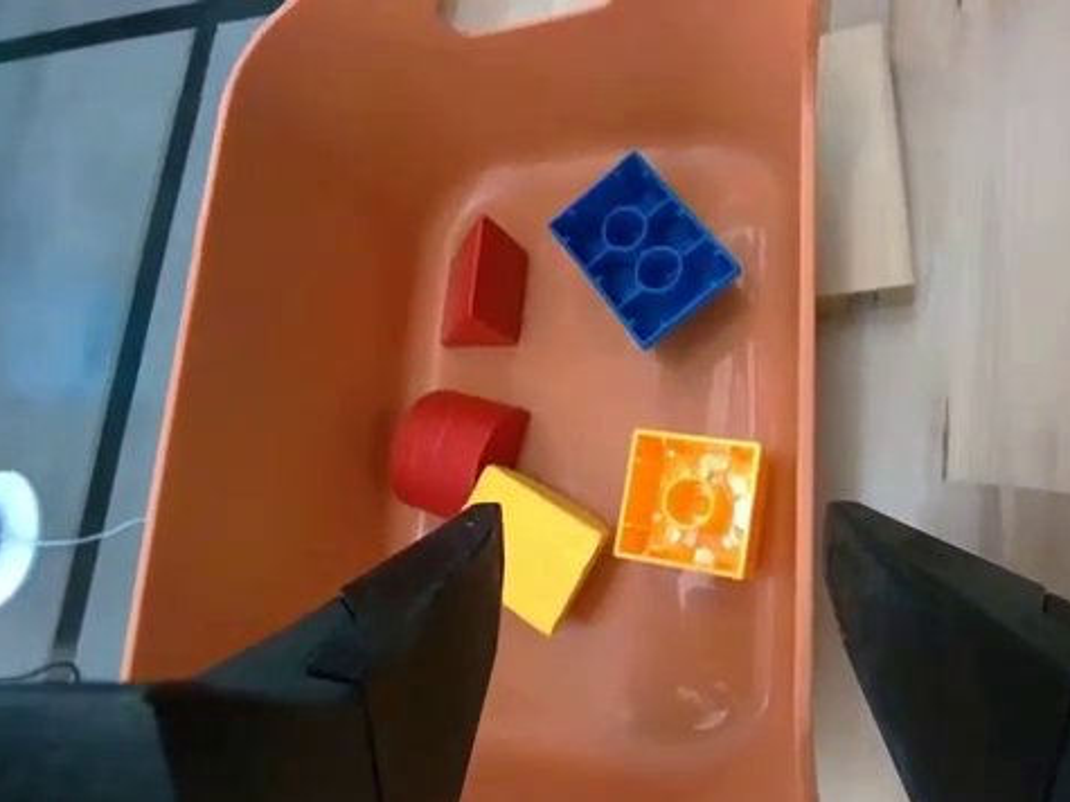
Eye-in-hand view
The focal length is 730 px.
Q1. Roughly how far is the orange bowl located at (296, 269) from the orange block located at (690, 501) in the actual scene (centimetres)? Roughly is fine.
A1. 12 centimetres

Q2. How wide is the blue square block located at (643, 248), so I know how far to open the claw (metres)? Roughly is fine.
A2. 0.03 metres

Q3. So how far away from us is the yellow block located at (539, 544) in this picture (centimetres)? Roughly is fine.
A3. 19 centimetres

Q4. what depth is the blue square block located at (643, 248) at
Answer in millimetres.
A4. 195 millimetres

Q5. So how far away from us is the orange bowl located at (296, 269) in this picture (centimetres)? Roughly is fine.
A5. 20 centimetres

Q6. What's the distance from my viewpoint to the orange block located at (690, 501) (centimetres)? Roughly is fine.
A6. 18 centimetres

